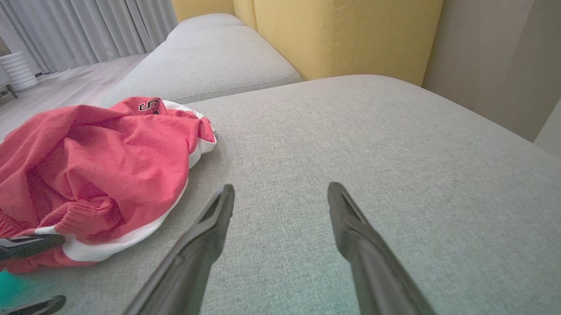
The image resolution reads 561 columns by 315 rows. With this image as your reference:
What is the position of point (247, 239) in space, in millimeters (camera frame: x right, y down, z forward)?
(-25, 62, 173)

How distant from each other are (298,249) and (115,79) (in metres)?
2.706

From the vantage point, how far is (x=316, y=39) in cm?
61.4

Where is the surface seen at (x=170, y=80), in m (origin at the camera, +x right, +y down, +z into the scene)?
(-0.288, -0.203, 0.618)

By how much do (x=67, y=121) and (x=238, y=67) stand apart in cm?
50.0

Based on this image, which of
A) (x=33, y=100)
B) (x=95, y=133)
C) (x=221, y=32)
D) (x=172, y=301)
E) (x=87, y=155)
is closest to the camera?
(x=172, y=301)

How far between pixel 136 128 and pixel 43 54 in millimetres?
4168

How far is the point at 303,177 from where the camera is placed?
0.220 metres

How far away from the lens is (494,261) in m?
0.149

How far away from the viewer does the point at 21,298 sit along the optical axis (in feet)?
0.478

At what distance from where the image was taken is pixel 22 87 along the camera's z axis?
93.26 inches

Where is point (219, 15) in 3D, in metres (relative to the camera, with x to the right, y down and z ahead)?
(-0.538, -1.242, 2.096)

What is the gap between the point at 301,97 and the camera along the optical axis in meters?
0.379

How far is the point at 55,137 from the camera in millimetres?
187

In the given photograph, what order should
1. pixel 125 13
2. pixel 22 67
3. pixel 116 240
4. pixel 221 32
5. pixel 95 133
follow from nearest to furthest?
pixel 116 240 → pixel 95 133 → pixel 221 32 → pixel 22 67 → pixel 125 13

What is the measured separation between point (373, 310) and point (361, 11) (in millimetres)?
613

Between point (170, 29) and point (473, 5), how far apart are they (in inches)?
138.95

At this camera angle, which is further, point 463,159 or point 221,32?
point 221,32

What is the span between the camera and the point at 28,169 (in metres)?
0.171

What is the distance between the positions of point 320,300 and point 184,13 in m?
2.993

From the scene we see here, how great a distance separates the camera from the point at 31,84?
2.428m

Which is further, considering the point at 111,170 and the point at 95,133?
the point at 95,133

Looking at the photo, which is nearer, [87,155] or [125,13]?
[87,155]
